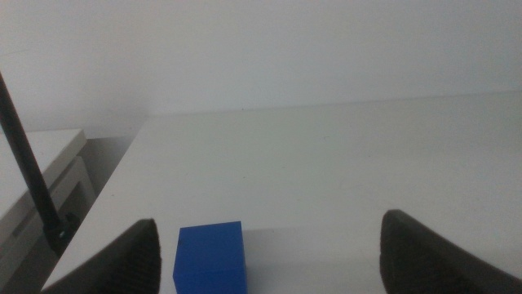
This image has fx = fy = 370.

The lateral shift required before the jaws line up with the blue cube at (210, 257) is 41 mm to the left.
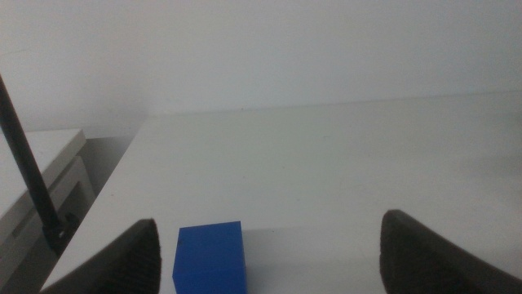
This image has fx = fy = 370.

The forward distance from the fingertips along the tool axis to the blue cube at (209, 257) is 130 mm.
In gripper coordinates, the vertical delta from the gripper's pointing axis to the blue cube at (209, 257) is 105 mm down.
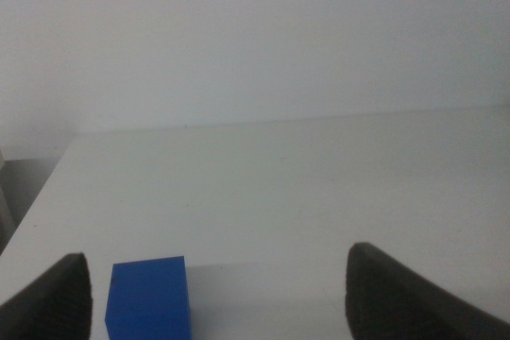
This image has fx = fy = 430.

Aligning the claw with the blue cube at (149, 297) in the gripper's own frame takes 41 mm to the left and 105 mm down.
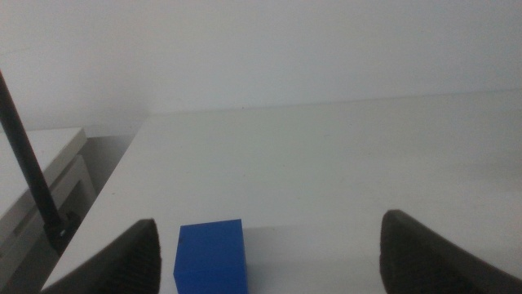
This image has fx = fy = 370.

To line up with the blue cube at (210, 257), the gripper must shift left.
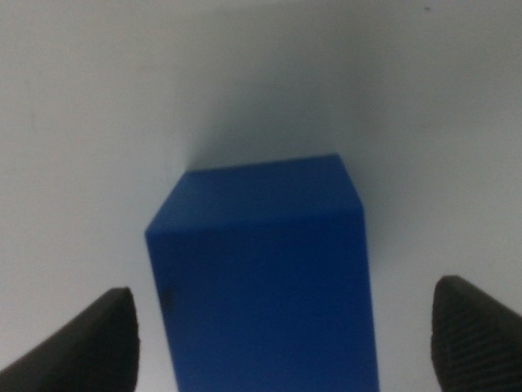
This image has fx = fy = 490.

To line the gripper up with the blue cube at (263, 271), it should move 6 mm to the left and 11 mm up.
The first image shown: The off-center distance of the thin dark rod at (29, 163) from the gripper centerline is 288 mm to the left.
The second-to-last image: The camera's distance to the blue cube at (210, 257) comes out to 278 mm.
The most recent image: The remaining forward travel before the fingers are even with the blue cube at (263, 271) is 6 mm.
